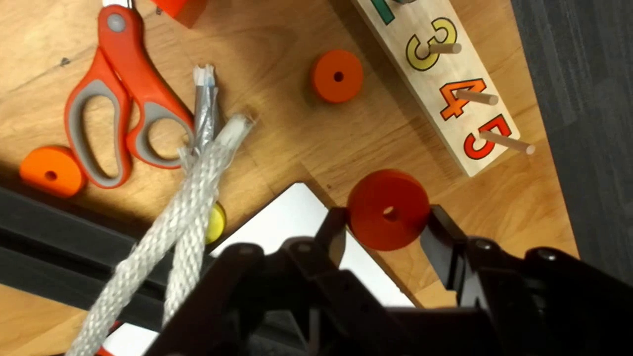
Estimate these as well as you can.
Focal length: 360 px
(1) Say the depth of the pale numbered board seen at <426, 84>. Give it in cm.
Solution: 27.0 centimeters.
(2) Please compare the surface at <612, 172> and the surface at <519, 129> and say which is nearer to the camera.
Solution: The surface at <519, 129>.
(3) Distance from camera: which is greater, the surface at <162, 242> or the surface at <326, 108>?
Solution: The surface at <326, 108>.
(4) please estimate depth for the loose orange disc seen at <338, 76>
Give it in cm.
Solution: 26.2 centimeters.
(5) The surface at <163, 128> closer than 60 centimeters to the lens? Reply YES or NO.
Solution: YES.
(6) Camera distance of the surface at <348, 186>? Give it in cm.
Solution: 29.5 centimeters.
